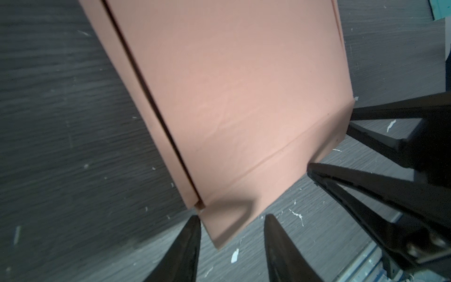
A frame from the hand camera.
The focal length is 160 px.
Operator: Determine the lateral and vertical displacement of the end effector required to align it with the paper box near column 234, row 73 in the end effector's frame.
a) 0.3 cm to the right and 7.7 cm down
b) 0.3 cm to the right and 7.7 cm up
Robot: b
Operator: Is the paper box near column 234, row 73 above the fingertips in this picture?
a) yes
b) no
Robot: a
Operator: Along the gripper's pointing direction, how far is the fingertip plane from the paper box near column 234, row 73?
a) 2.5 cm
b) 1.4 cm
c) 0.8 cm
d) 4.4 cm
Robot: a
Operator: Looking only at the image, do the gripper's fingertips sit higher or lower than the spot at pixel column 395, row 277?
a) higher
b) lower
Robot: a
